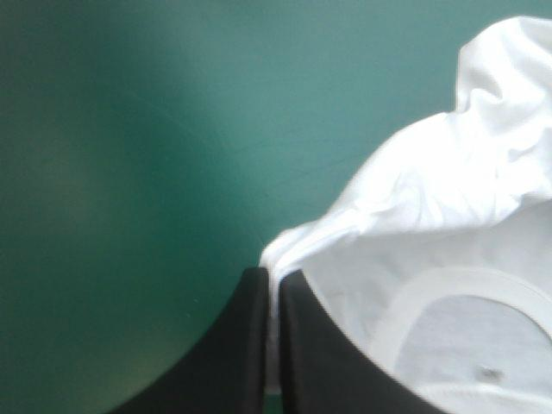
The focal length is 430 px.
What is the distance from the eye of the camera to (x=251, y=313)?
0.090 metres

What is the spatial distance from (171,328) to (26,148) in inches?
9.15

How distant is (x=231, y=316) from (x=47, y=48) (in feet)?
1.530

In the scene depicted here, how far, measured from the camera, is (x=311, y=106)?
409 mm

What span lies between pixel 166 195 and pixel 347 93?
19.7 centimetres

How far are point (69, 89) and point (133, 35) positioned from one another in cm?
8.6

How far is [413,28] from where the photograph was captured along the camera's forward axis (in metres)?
0.412

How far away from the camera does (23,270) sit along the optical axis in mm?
397

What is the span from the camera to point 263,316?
0.093 metres

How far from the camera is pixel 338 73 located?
1.362 ft

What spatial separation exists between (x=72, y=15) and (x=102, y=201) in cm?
21.4

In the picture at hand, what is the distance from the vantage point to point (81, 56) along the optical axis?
45.0 cm

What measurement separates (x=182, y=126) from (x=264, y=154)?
87mm

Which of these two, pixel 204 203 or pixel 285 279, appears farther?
pixel 204 203

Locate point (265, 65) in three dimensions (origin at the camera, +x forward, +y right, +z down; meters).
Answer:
(0.426, -0.007, -0.121)

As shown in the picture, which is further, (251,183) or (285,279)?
(251,183)

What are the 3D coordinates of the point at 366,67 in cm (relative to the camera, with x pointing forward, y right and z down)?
(41.3, 9.0, -11.4)

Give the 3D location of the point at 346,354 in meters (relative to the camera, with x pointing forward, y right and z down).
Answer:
(0.076, 0.013, 0.030)

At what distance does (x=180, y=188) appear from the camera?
40.0 cm

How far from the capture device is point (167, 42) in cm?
44.4
